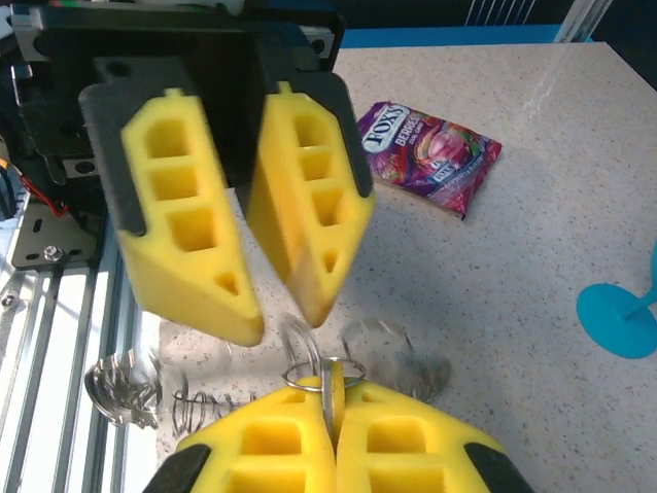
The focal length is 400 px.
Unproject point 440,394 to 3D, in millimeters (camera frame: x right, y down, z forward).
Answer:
(90, 119, 320)

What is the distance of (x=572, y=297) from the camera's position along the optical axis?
38.1 cm

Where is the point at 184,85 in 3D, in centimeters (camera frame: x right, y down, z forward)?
(-3.8, -4.2, 10.6)

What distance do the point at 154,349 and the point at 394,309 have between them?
0.669ft

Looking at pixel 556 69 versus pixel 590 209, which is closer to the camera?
pixel 590 209

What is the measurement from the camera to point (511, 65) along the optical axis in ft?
2.01

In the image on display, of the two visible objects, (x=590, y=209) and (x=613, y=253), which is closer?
(x=613, y=253)

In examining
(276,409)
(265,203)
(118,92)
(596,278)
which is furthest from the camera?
(596,278)

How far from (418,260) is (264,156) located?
11.42 inches

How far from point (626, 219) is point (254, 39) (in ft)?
1.59

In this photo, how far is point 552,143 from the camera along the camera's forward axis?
1.681ft

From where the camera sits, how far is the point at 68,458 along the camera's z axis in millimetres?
275

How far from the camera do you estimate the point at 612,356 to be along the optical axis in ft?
1.15

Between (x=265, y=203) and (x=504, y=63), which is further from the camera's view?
(x=504, y=63)

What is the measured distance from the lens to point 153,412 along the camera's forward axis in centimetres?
29.5

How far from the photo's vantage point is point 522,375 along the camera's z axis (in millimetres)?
334

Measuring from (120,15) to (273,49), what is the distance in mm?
41

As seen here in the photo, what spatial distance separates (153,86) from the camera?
0.336 ft

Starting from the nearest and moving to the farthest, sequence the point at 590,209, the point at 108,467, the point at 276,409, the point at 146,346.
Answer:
the point at 276,409
the point at 108,467
the point at 146,346
the point at 590,209

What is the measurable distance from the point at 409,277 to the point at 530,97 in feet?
1.22

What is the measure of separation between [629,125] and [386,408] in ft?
2.15

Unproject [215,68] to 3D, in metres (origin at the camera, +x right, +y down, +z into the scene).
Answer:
(-0.034, -0.054, 0.121)

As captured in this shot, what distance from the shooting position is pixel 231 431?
67mm
